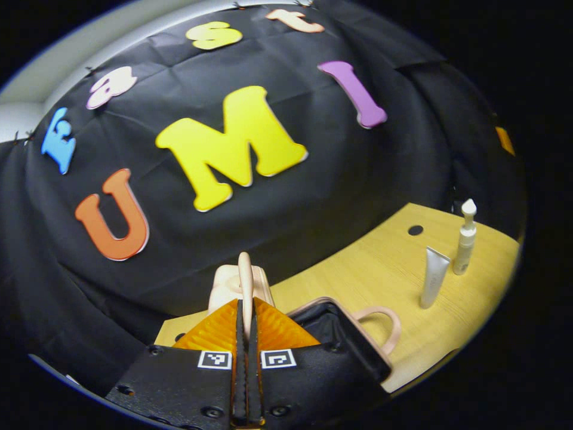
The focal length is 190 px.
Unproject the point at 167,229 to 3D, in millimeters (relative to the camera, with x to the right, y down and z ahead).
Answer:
(-360, 51, 494)

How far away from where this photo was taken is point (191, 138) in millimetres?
454

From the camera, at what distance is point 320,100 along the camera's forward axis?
497mm

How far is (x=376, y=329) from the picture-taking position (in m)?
0.291

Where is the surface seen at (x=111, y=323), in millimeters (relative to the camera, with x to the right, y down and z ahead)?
(-650, 501, 373)

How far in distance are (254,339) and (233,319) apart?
0.025 m

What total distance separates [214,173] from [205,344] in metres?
0.502

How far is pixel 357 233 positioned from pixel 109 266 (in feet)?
3.062

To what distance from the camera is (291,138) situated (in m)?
0.512

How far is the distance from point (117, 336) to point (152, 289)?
1.066ft

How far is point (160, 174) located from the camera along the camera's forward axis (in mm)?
456

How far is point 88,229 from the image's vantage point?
406 millimetres

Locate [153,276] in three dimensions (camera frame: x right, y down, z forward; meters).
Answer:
(-0.449, 0.247, 0.506)

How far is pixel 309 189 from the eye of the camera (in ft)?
1.822

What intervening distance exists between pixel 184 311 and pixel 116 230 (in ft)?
1.418

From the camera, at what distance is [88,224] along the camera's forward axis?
405 millimetres

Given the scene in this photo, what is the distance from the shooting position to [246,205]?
0.529m

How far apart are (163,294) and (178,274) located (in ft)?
0.440
